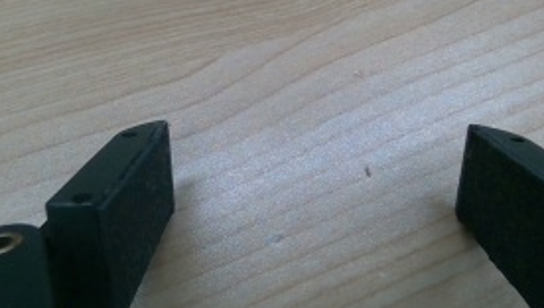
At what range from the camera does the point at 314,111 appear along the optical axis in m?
0.121

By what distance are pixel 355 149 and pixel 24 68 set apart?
100 mm

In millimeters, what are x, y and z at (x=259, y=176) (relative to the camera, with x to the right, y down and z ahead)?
(-3, 6, 113)

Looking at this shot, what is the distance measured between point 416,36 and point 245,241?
0.082 metres

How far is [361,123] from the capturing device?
0.119 metres

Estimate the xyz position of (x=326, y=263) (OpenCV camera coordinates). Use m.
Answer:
(0.013, 0.026, 0.104)

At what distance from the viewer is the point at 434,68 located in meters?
0.127

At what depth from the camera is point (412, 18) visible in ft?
0.442

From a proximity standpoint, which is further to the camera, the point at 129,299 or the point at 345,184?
the point at 345,184

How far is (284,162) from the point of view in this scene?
0.114 metres

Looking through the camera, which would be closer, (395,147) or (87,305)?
(87,305)

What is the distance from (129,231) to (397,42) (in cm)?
9.9

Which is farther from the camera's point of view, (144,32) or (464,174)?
(144,32)

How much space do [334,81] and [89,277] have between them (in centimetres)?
8.5

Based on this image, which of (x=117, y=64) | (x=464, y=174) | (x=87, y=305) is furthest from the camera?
(x=117, y=64)

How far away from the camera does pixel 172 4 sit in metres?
0.137

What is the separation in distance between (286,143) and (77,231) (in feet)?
0.214

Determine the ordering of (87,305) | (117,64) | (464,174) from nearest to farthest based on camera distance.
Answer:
(87,305) < (464,174) < (117,64)

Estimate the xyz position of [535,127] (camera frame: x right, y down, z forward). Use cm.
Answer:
(7.4, -0.7, 11.8)

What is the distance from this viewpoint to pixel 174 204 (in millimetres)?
109

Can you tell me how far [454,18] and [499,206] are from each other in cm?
8.1

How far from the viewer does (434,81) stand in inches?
4.90

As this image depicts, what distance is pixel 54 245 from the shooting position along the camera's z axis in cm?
6.2
